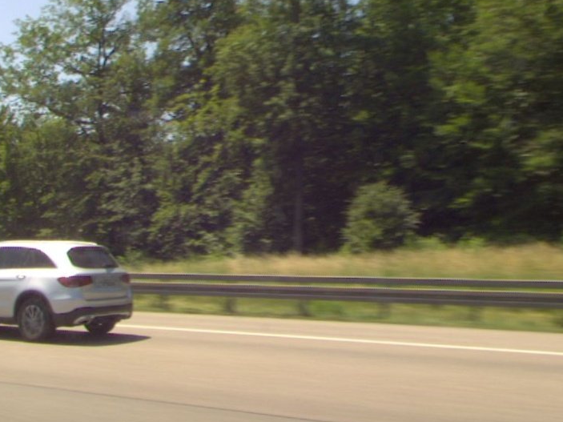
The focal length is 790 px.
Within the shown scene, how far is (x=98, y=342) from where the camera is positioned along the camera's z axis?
13.0 m

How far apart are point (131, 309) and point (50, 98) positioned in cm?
5279

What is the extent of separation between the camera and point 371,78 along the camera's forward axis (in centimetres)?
4043

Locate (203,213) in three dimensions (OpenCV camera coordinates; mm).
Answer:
(-4957, 176, 49130)

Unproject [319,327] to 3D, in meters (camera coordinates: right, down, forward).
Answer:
(0.76, 2.31, 16.32)

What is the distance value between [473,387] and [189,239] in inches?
1656

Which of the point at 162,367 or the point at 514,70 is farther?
the point at 514,70

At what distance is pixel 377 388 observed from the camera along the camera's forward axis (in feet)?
29.0

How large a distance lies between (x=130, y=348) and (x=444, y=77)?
27.1m

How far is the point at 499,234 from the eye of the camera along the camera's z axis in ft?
111

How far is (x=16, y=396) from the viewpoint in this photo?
7.97 m

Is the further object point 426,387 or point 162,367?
point 162,367

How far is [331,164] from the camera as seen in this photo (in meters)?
41.4

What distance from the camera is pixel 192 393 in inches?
328

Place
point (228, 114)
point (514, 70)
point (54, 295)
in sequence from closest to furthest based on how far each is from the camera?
point (54, 295) < point (514, 70) < point (228, 114)

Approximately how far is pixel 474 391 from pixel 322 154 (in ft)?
108

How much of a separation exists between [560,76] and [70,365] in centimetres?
2652

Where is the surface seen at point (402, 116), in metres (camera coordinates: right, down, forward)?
(6.11, -4.64, 41.27)

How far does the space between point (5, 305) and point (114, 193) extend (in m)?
45.0

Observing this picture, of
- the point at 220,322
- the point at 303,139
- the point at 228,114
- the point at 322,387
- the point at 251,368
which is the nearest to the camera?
the point at 322,387

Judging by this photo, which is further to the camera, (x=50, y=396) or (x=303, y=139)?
(x=303, y=139)

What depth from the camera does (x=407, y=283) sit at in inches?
687

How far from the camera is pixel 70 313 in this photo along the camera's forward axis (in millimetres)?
12278
